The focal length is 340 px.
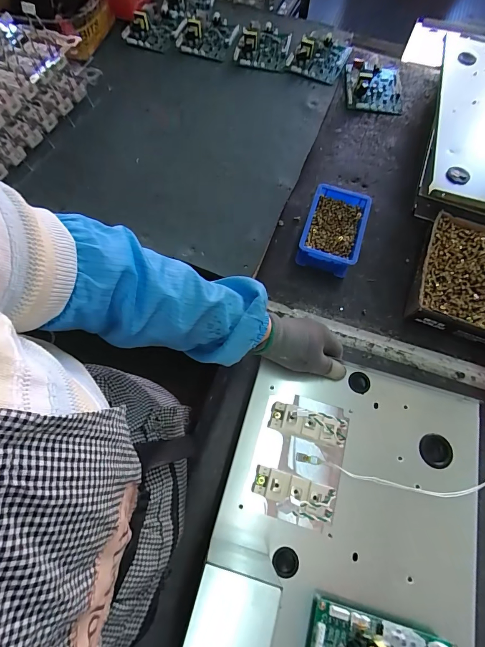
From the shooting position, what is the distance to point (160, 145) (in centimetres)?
73.3

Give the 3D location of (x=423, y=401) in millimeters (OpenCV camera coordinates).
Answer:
(253, 109, 469)

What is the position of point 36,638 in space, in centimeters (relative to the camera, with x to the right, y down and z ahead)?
(-10.2, 15.6, 16.7)

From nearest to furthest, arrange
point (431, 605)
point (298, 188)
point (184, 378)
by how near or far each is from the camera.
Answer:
point (431, 605)
point (184, 378)
point (298, 188)

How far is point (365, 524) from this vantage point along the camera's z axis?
0.41m

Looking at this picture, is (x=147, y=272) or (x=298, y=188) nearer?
(x=147, y=272)

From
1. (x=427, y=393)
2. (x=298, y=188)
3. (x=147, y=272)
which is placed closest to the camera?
(x=147, y=272)

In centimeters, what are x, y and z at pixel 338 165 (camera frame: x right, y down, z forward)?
(20.2, -33.2, 71.1)

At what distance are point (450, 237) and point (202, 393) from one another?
0.51m

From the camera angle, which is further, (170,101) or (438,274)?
(170,101)

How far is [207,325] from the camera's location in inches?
14.99

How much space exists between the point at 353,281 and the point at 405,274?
0.10 meters

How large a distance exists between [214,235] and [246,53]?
51.4cm

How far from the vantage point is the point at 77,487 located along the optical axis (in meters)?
0.18

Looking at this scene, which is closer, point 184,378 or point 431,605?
point 431,605

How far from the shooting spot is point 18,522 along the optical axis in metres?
0.16

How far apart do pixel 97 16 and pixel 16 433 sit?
1.03 metres

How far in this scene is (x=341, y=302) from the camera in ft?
1.93

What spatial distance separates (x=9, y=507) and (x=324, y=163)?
75.2 cm

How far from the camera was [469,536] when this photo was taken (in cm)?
40.9

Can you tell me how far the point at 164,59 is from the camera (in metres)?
0.83

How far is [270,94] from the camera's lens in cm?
78.4

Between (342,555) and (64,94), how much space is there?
98.4cm
